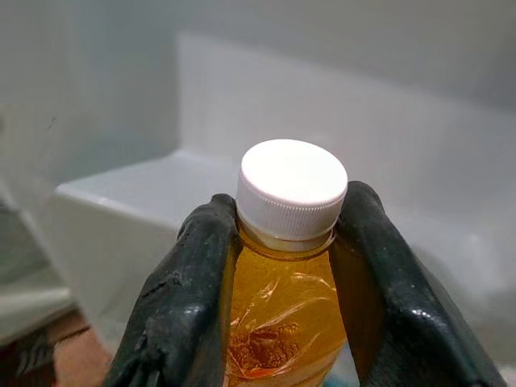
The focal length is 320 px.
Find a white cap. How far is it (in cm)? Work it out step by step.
Location: (293, 181)
Opposite edges: (238, 186), (341, 203)
Apparent size = sqrt((341 - 238)^2 + (203 - 186)^2) = 104 px
Real size: about 2.5 cm
Depth = focal length * real size / apparent size = 320 * 2.5 / 104 = 7.7 cm
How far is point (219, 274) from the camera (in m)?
0.062
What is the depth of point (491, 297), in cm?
18.9
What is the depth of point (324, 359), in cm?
10.4
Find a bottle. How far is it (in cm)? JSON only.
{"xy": [287, 336], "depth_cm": 10.3}
